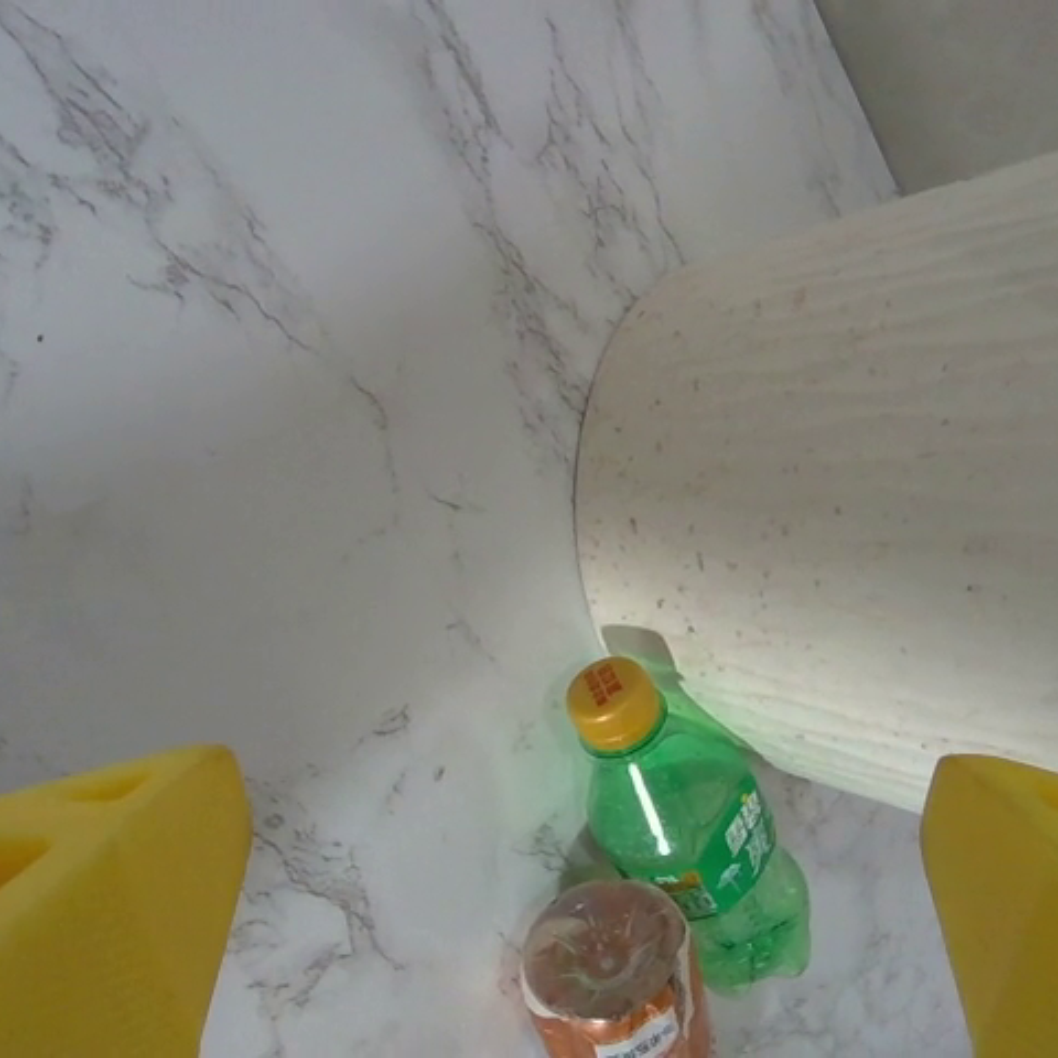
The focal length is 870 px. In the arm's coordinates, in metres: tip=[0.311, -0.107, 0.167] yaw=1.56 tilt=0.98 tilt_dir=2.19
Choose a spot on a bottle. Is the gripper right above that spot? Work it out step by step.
Bottle: at (679, 816)
Where the gripper would land: (67, 646)
Gap right in the image ≈ 0.176 m
Gap up in the image ≈ -0.072 m
Image right, in the arm's axes = (cos(yaw), sin(yaw)) = (cos(1.56), sin(1.56)) = (0.011, 1.000)
Image up, in the arm's axes = (-sin(yaw), cos(yaw)) = (-1.000, 0.011)
Move = gap right × image right + gap up × image up = 0.176 × (0.011, 1.000) + (-0.072) × (-1.000, 0.011) = (0.074, 0.175) m
Target = tip + move = (0.311, -0.107) + (0.074, 0.175) = (0.385, 0.068) m
Distance to move = √(0.074² + 0.175²) = 0.190 m
Lined up (within 0.02 m)? 0.190 ≥ 0.02, so no
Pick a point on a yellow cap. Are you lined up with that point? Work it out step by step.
Yellow cap: at (611, 704)
Where the gripper would land: (67, 646)
Gap right in the image ≈ 0.149 m
Gap up in the image ≈ -0.030 m
Image right, in the arm's axes = (cos(yaw), sin(yaw)) = (cos(1.56), sin(1.56)) = (0.011, 1.000)
Image up, in the arm's axes = (-sin(yaw), cos(yaw)) = (-1.000, 0.011)
Move = gap right × image right + gap up × image up = 0.149 × (0.011, 1.000) + (-0.030) × (-1.000, 0.011) = (0.032, 0.149) m
Target = tip + move = (0.311, -0.107) + (0.032, 0.149) = (0.343, 0.042) m
Distance to move = √(0.032² + 0.149²) = 0.152 m
Lined up (within 0.02 m)? 0.152 ≥ 0.02, so no
